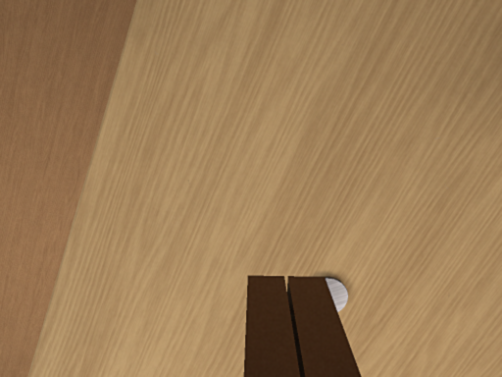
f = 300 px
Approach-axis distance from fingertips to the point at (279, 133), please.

67 millimeters

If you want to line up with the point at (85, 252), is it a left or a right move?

Left

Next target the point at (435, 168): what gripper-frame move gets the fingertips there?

Right: 78 millimeters, up: 25 millimeters and forward: 64 millimeters

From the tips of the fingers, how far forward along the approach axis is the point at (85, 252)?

67 millimeters

